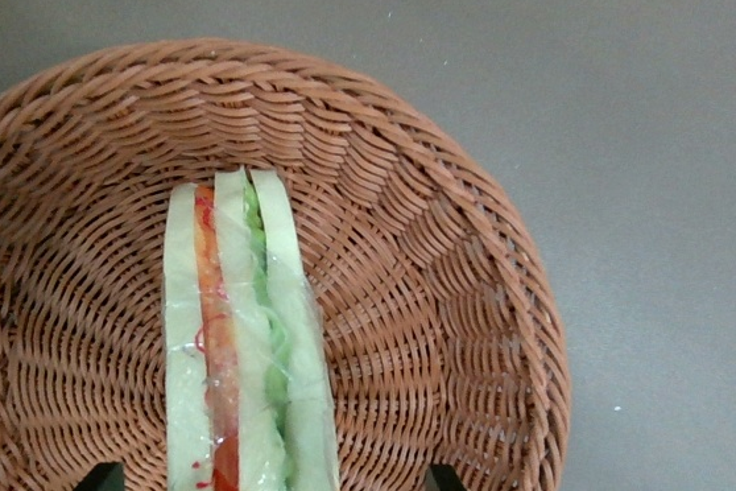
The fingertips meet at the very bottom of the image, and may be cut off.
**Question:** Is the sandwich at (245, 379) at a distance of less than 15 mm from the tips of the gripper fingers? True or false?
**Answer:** false

